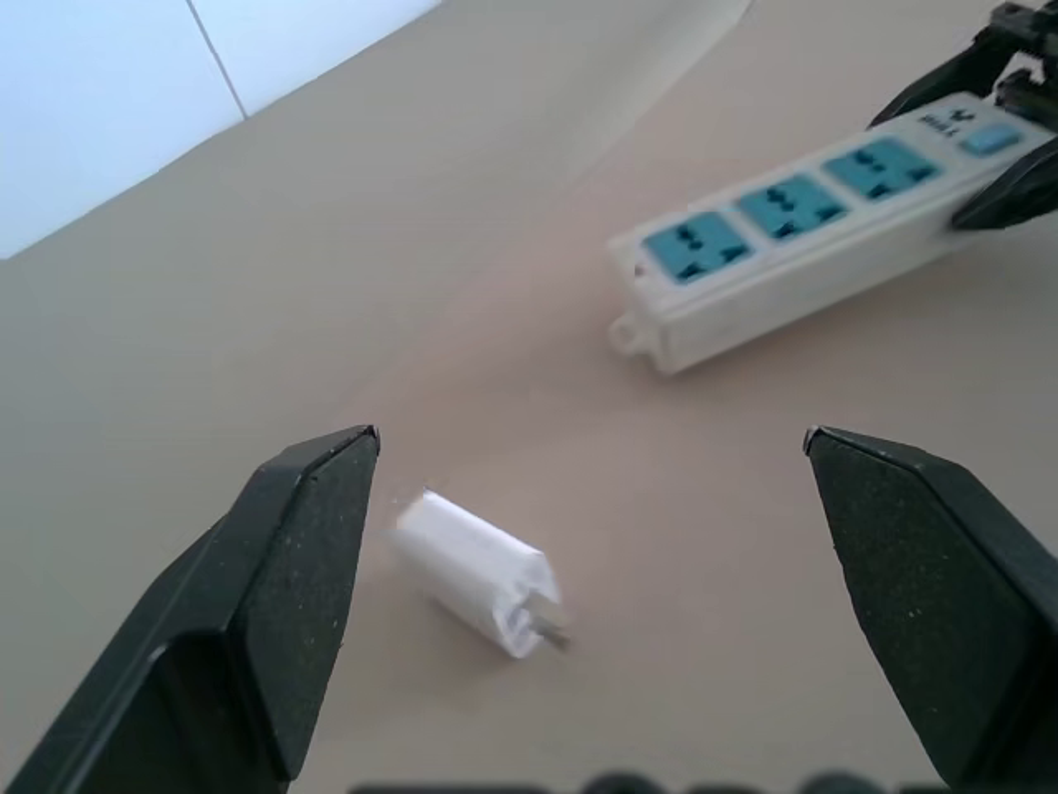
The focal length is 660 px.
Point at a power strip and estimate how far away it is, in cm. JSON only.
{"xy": [781, 247], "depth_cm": 25.1}
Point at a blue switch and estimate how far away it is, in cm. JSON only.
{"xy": [1000, 136], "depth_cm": 25.2}
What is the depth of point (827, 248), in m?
0.242
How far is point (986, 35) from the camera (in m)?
0.285
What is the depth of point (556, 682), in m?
0.204
